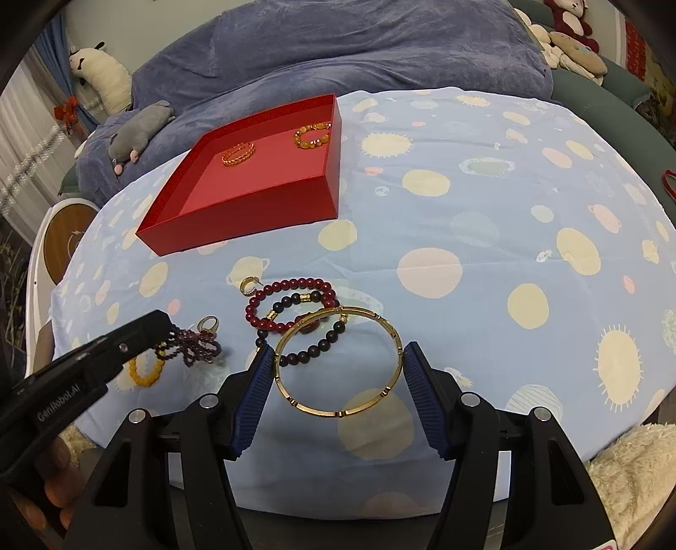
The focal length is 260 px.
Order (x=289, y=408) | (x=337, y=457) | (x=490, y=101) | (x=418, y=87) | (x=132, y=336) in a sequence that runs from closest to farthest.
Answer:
1. (x=132, y=336)
2. (x=337, y=457)
3. (x=289, y=408)
4. (x=490, y=101)
5. (x=418, y=87)

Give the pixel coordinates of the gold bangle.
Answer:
(338, 413)

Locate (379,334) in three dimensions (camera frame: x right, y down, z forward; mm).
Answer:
(26, 33, 171)

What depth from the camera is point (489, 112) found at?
302 mm

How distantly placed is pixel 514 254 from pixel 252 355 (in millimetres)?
219

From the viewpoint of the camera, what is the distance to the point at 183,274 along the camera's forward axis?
9.81 inches

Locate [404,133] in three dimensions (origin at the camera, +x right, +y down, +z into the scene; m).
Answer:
(0.085, -0.199, 0.296)

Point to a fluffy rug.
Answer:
[634,466]

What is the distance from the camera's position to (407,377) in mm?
113

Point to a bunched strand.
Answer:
(199, 345)

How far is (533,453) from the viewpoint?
1.84 inches

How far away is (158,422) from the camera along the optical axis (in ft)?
0.212

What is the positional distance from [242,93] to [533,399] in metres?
1.231

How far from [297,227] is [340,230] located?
4.4cm

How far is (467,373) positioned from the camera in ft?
0.468

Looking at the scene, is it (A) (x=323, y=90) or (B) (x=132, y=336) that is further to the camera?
(A) (x=323, y=90)

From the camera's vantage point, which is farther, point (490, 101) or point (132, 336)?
point (490, 101)

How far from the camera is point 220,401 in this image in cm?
7.4

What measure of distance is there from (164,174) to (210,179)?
21.6 centimetres

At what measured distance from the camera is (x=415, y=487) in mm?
113
